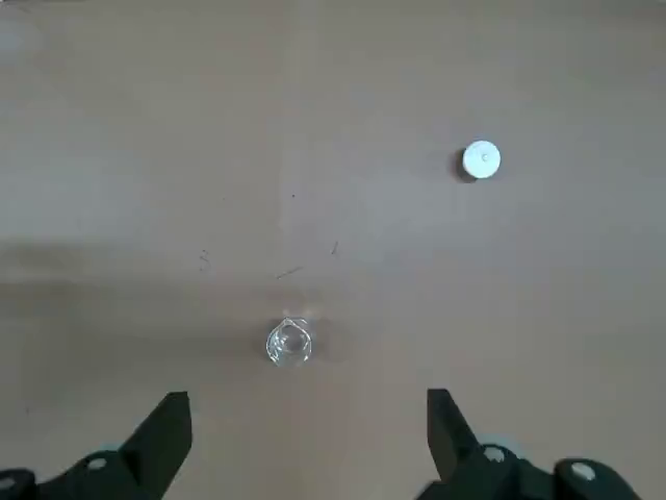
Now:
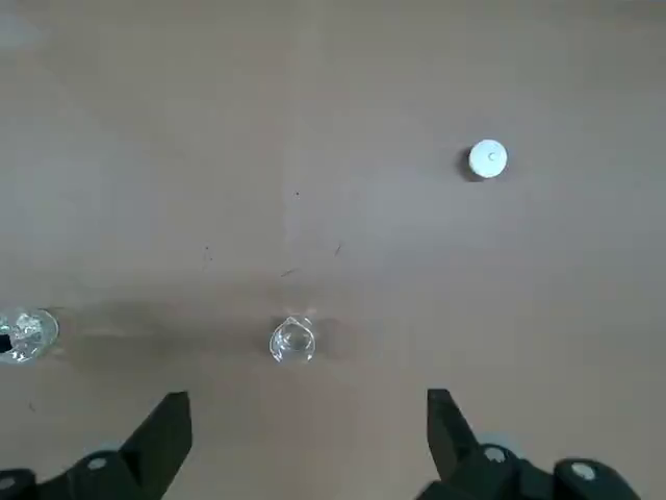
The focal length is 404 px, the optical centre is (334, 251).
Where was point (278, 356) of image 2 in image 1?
[275, 357]
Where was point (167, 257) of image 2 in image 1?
[164, 260]
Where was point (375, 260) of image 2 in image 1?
[370, 261]
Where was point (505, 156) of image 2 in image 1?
[498, 157]
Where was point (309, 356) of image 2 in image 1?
[306, 357]
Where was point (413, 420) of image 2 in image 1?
[410, 420]
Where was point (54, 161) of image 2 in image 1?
[52, 166]
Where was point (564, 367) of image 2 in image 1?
[560, 366]
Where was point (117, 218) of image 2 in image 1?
[114, 221]
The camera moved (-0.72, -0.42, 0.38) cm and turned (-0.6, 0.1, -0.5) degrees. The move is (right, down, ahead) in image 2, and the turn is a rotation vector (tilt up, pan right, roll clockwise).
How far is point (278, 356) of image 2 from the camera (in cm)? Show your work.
Match in image 1: (275, 357)
Lens distortion: small
Without the rotation = (275, 357) rotated by (0.6, -0.1, 0.5) degrees = (274, 352)
Shift in x = 274 - 278 = -4 px, too small to triangulate
Depth by eye ≈ 59.3 cm
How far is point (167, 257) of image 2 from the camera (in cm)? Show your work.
Match in image 1: (164, 260)
Lens distortion: small
Without the rotation = (164, 260) rotated by (0.6, -0.1, 0.5) degrees = (163, 254)
Shift in x = 163 - 167 = -4 px, too small to triangulate
Depth by eye ≈ 59.8 cm
